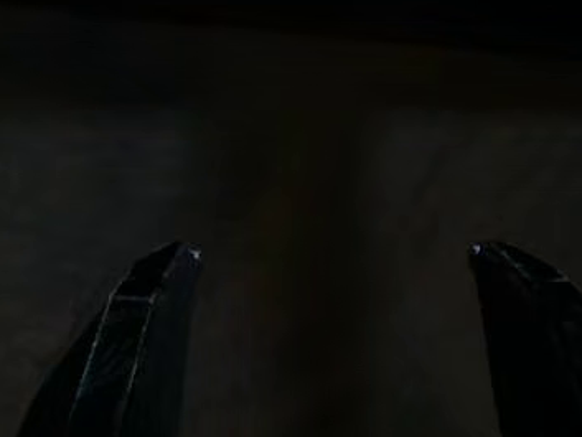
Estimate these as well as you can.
larger camera distance pixel [178, 304] or pixel [45, 155]: pixel [45, 155]
spatial distance pixel [178, 304] to pixel [63, 284]: 24.1 centimetres
distance from pixel [239, 332] to pixel [536, 263]: 34.6 centimetres
closer to viewer pixel [239, 332] vs pixel [63, 284]: pixel [63, 284]
sensor-to-pixel [269, 228] distance: 37.2 centimetres
pixel [234, 327] distance from viewpoint: 42.4 centimetres
depth at pixel [536, 263]: 10.0 centimetres
pixel [45, 155] distance from pixel [269, 228]: 14.1 centimetres
